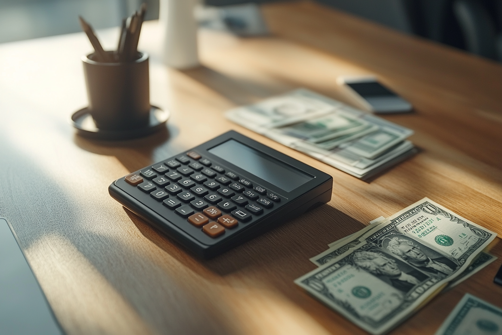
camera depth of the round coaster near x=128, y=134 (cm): 81.0
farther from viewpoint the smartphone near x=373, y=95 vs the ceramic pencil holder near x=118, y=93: smartphone
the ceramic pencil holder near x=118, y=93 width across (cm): 8.9
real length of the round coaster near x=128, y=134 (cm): 10.5
